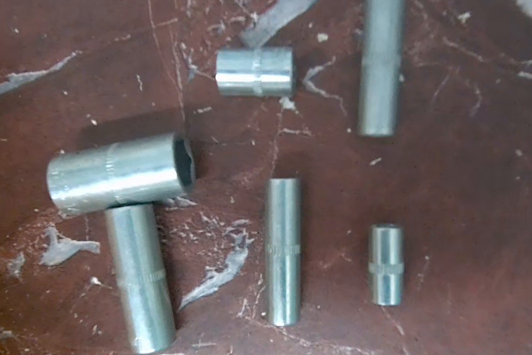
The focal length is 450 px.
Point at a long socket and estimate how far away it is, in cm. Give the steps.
Pixel: (284, 186)
Edges: (282, 178), (282, 325)
Size in pixels = 325 - 178 = 147 px
Actual size ~ 4.6 cm
Depth = focal length * actual size / size in pixels = 450 * 4.6 / 147 = 14.1 cm
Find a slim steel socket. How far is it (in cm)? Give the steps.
Pixel: (133, 225)
Edges: (127, 205), (155, 351)
Size in pixels = sqrt((155 - 127)**2 + (351 - 205)**2) = 149 px
Actual size ~ 4.8 cm
Depth = focal length * actual size / size in pixels = 450 * 4.8 / 149 = 14.5 cm
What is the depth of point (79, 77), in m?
0.165
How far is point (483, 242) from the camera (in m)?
0.148
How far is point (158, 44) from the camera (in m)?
0.158
